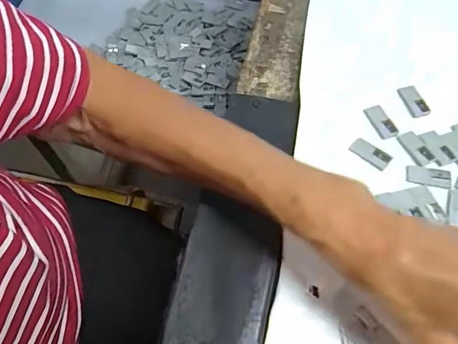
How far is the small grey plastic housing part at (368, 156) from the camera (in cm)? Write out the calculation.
Edge pixels: (353, 142), (387, 165)
Actual span ≈ 3.0 cm
Apparent span = √((387 − 353)² + (165 − 142)²) = 41 px
Focal length ≈ 420 px
Distance from the camera = focal length × actual span ÷ apparent span = 420 × 3.0 ÷ 41 = 30.7 cm
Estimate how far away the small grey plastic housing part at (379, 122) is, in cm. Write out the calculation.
Edge pixels: (370, 107), (391, 137)
Actual span ≈ 2.8 cm
Apparent span = √((391 − 370)² + (137 − 107)²) = 37 px
Distance from the camera = focal length × actual span ÷ apparent span = 420 × 2.8 ÷ 37 = 31.8 cm
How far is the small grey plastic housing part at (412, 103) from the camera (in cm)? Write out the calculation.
Edge pixels: (404, 87), (423, 116)
Actual span ≈ 2.7 cm
Apparent span = √((423 − 404)² + (116 − 87)²) = 35 px
Distance from the camera = focal length × actual span ÷ apparent span = 420 × 2.7 ÷ 35 = 32.4 cm
